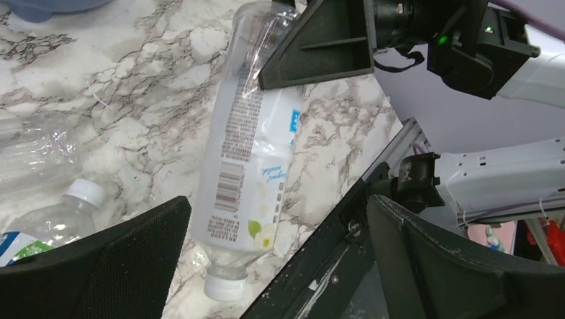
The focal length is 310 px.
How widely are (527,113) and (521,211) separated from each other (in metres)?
0.230

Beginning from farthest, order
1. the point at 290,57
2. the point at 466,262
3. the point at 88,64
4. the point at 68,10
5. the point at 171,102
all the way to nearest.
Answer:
the point at 171,102 → the point at 88,64 → the point at 68,10 → the point at 290,57 → the point at 466,262

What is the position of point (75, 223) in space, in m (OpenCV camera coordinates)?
(-0.175, 0.055, 0.267)

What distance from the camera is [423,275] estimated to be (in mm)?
88

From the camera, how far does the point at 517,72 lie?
0.918ft

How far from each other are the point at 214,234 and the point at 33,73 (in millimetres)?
280

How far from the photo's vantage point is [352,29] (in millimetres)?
218

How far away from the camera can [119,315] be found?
9.0 centimetres

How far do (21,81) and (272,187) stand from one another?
29.2cm

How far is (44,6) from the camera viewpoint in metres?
0.317

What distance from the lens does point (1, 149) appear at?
0.293 m

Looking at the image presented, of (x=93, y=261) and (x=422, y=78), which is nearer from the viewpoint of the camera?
(x=93, y=261)

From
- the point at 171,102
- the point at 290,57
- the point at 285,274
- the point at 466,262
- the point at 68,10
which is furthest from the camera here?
the point at 285,274

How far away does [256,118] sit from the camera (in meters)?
0.203

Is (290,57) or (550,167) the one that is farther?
(550,167)

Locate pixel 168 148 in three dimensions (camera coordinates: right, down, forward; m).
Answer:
(-0.140, -0.014, 0.388)

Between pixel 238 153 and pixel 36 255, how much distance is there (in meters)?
0.128

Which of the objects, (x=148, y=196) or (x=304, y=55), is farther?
(x=148, y=196)

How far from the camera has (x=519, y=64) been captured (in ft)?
0.891

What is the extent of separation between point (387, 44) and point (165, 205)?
23.4 cm

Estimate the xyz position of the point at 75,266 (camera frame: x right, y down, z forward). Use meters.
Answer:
(-0.047, 0.025, 0.072)

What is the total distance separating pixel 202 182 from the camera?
0.209 meters

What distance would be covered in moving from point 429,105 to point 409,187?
1.159ft
